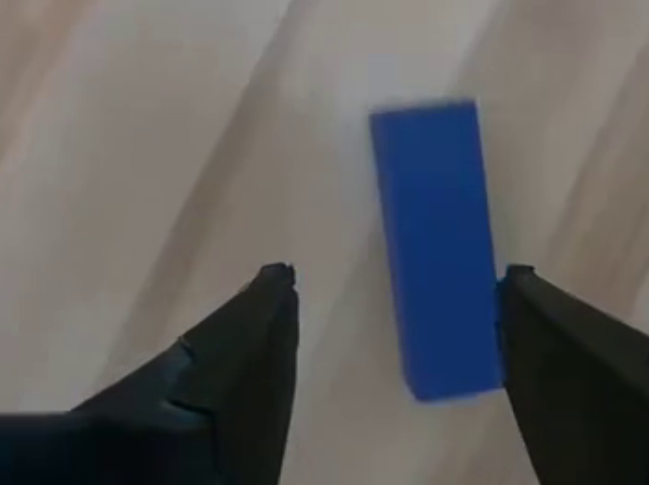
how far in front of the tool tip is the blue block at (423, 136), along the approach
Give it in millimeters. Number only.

47

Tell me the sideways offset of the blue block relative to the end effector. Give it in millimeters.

right by 9

